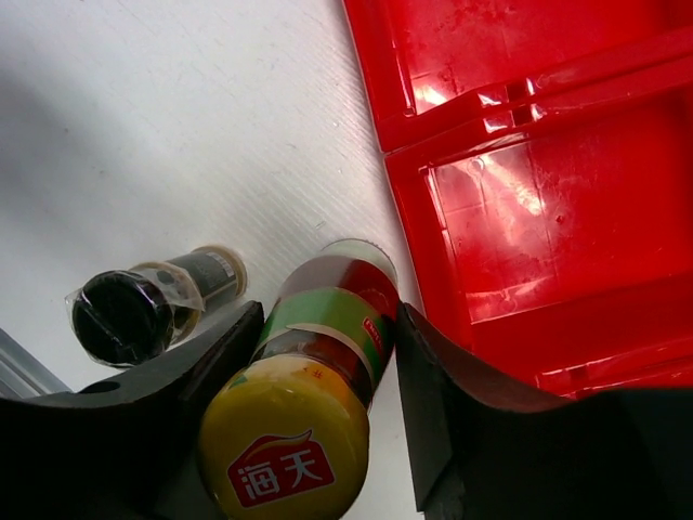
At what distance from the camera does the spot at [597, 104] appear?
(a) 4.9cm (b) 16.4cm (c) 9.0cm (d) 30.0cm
b
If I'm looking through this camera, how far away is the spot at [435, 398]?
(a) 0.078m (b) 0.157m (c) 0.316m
a
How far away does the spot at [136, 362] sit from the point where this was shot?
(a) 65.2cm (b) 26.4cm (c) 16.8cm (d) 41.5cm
c
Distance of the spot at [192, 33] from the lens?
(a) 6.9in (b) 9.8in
b
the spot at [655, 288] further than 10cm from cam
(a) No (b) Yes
b
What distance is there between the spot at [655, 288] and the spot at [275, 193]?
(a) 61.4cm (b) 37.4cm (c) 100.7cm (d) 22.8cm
d
